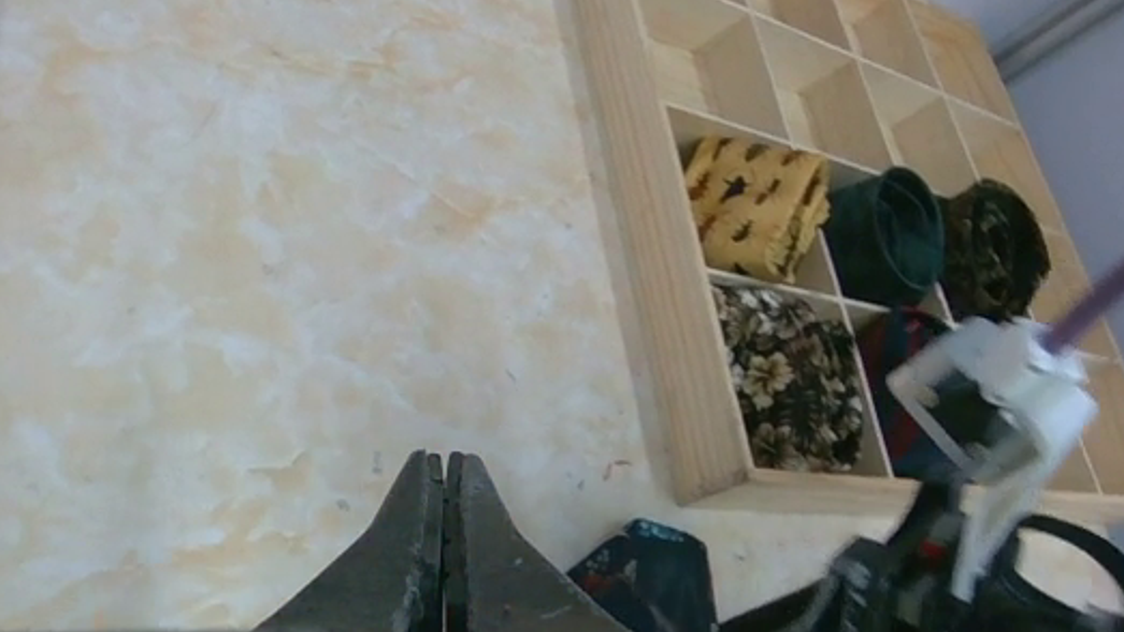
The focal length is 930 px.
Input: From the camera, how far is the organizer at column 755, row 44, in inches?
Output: 24.1 inches
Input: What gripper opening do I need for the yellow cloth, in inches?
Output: 3.0 inches
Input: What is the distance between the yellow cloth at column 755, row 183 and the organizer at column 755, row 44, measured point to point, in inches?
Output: 5.8 inches
